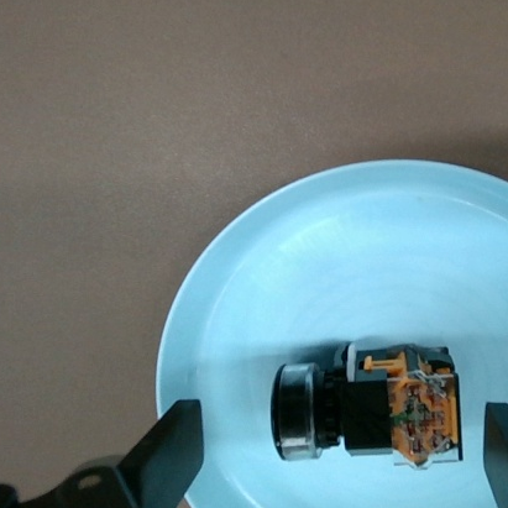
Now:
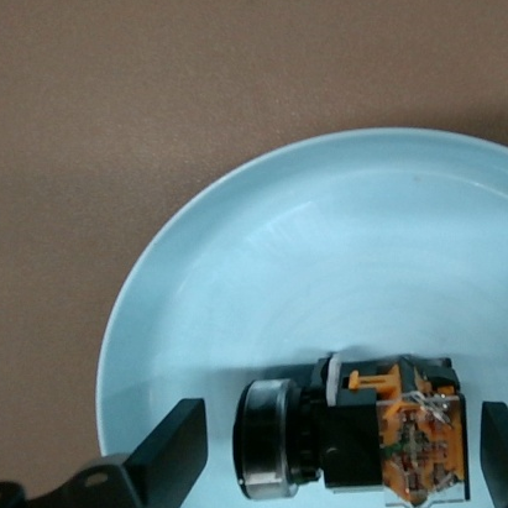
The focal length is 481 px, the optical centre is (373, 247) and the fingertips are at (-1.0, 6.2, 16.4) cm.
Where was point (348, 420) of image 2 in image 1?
[364, 394]
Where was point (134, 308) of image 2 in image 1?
[188, 305]
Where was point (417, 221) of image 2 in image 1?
[419, 233]
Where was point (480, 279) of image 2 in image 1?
[470, 281]
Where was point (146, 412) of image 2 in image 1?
[195, 391]
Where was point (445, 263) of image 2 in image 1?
[442, 267]
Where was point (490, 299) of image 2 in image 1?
[478, 297]
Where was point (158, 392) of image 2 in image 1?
[204, 374]
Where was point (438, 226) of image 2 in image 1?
[436, 237]
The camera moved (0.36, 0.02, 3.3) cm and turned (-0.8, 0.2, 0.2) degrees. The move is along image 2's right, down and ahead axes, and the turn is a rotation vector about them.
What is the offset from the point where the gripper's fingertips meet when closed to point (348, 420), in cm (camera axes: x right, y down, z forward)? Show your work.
Match in image 1: (364, 394)
Lens distortion: small
Corrected for the turn = (364, 394) rotated by (0.8, -0.2, -0.2) degrees = (363, 387)
Disparity in y = 387 - 420 = -33 px
Pixels from centre = 387 - 247 = 140 px
Depth = (focal length * move down - pixels from centre * move ahead) / disparity = (481 * 0.02 - 140 * 3.3) / (-33) = (9.62 - 462) / (-33) = -452.38 / (-33) = 13.7 cm
Right of the camera = (x - centre x) * depth / focal length = (348 - 373) * 13.7 / 481 = -0.7 cm
Down from the camera = (y - centre y) * depth / focal length = (420 - 247) * 13.7 / 481 = 4.9 cm
Offset = (right, down, depth) - fingertips = (-0.7, 4.9, 13.7) - (-1.0, 6.2, 16.4) = (0.3, -1.3, -2.7) cm
Between the fingers? maybe
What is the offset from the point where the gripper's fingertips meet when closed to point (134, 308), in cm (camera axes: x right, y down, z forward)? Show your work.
Match in image 1: (188, 305)
Lens distortion: small
Corrected for the turn = (188, 305) rotated by (0.8, -0.2, -0.2) degrees = (187, 299)
Disparity in x = 187 - 134 = 53 px
Pixels from centre = 187 - 373 = -186 px
Depth = (focal length * move right - pixels from centre * move ahead) / disparity = (481 * 0.36 - (-186) * 3.3) / 53 = (173.16 - (-613.8)) / 53 = 786.96 / 53 = 14.8 cm
Right of the camera = (x - centre x) * depth / focal length = (134 - 373) * 14.8 / 481 = -7.4 cm
Down from the camera = (y - centre y) * depth / focal length = (308 - 247) * 14.8 / 481 = 1.9 cm
Offset = (right, down, depth) - fingertips = (-7.4, 1.9, 14.8) - (-1.0, 6.2, 16.4) = (-6.4, -4.3, -1.6) cm
Between the fingers? no
